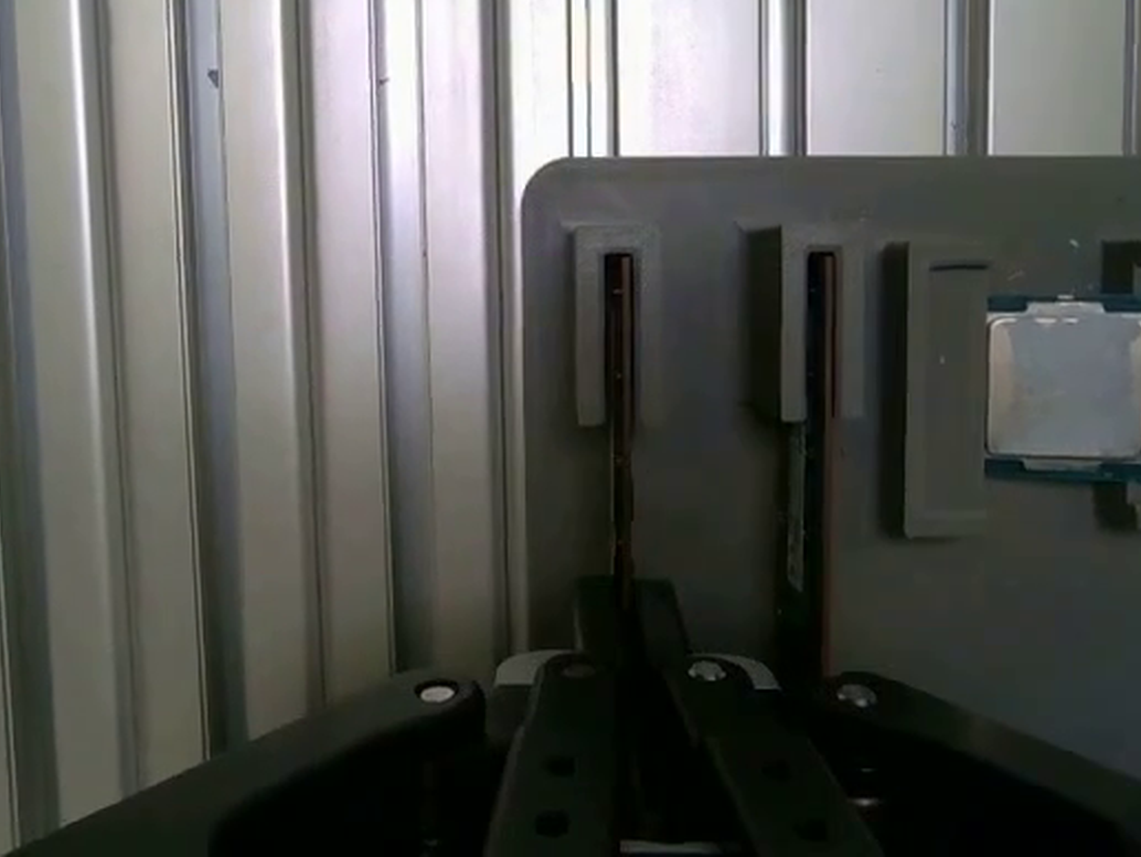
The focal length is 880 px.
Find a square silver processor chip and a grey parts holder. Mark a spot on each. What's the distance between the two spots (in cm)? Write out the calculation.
Square silver processor chip: pixel (1078, 383), depth ≈ 16.8 cm
Grey parts holder: pixel (1086, 615), depth ≈ 18.0 cm
Offset in the image plane ≈ 5.0 cm
Depth offset = 18.0 - 16.8 = 1.2 cm
Straight-line distance = √(offset in the image plane² + depth offset²) = √(5.0² + 1.2²) = 5.1 cm
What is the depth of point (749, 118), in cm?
17.7
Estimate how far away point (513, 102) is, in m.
0.175
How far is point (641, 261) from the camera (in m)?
0.154
